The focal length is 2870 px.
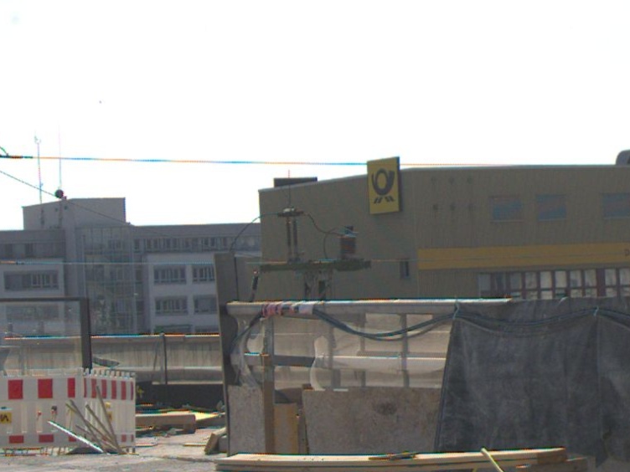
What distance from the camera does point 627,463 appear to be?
74.1 feet

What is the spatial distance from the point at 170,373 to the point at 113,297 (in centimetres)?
159

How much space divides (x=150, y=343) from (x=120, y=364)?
23.6 inches

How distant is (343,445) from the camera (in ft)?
86.1

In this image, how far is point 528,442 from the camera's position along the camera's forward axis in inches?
931

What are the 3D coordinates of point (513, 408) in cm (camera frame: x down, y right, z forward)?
(142, 165, 2384)

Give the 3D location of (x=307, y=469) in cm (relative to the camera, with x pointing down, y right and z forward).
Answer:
(193, -6, 2375)

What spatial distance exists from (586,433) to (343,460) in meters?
2.05

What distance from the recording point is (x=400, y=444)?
25423 mm

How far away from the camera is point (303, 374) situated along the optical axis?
29.6 m

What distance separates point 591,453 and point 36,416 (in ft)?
47.9

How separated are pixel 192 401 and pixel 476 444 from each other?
835 inches

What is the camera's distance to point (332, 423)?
1038 inches

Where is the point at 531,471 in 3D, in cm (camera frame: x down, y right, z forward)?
(193, 178, 2369)

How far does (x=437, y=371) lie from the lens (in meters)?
24.9

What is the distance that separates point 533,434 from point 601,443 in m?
0.94

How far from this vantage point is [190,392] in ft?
147

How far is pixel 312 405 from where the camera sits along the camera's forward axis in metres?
27.2
